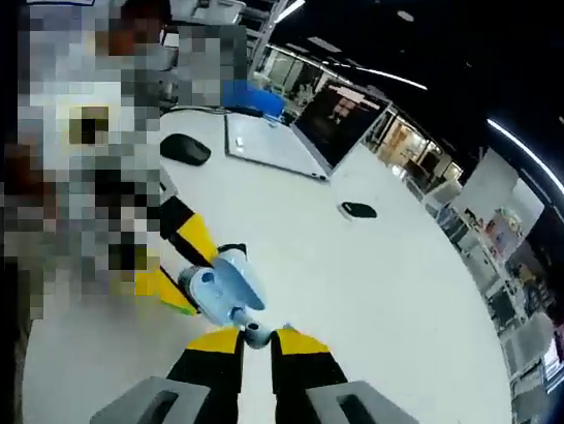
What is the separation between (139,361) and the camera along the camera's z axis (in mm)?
115

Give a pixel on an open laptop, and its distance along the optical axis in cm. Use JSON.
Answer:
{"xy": [285, 135], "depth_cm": 65.4}

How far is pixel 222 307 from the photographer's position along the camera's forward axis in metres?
0.124

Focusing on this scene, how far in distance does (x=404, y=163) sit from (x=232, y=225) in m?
5.584

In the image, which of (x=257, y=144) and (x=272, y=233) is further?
(x=257, y=144)

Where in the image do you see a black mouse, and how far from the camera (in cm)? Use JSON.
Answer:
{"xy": [185, 149], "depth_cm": 34.1}

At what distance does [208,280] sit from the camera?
0.123 metres

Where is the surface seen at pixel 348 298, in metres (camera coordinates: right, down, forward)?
(0.092, 0.115, 0.270)

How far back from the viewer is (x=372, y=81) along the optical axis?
421.0 cm

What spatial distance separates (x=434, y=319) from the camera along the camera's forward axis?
316 mm

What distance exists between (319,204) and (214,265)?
1.072 ft

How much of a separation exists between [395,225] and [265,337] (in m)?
0.544

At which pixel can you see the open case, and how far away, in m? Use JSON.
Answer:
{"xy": [220, 285], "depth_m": 0.126}

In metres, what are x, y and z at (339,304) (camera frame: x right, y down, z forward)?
(0.076, 0.117, 0.255)

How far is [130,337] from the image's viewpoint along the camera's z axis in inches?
4.93

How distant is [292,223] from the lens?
0.343 meters

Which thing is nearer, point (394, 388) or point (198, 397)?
point (198, 397)

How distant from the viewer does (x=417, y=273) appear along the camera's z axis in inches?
16.18

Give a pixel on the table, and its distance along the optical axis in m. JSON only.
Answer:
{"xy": [383, 296], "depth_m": 0.303}

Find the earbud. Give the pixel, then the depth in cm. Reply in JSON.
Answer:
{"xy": [254, 331], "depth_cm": 10.5}

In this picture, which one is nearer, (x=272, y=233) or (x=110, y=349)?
(x=110, y=349)
